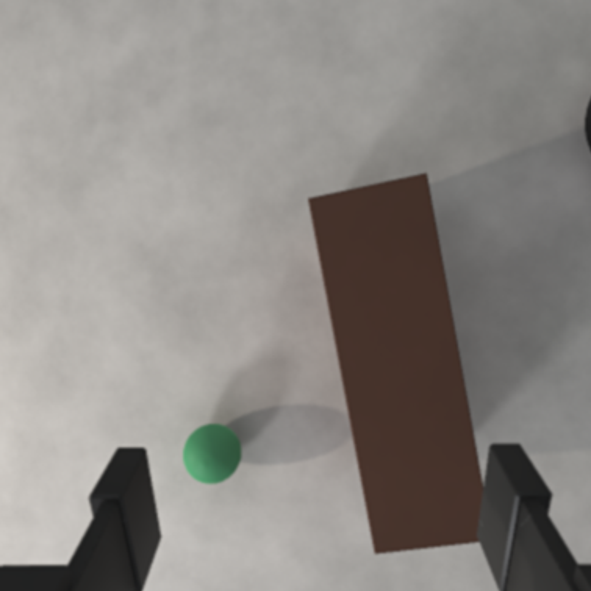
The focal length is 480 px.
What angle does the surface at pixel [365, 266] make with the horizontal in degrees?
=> 0°.
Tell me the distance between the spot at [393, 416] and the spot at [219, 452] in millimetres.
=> 145 mm.
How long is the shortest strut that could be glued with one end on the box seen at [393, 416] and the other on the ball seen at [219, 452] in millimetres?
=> 89 mm.
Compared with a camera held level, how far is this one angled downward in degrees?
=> 83°.
